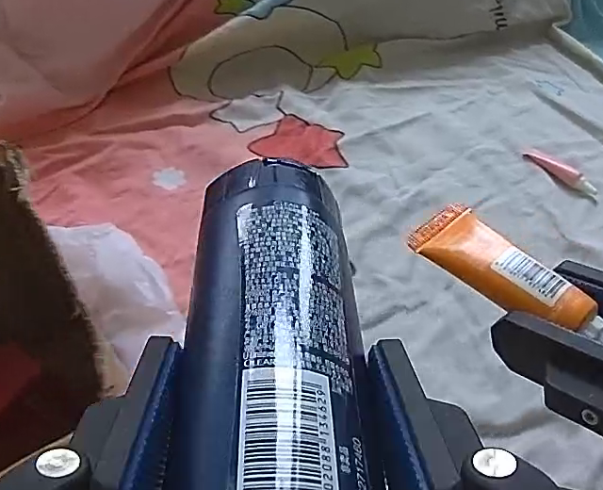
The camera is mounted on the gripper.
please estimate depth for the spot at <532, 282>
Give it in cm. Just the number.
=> 14.3
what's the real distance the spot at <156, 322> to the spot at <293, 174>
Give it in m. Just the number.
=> 0.220
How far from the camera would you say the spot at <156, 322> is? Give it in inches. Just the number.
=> 13.6
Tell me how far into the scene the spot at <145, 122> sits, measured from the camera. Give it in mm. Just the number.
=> 518
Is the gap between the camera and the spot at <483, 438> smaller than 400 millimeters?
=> yes
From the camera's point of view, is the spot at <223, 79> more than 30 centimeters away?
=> yes
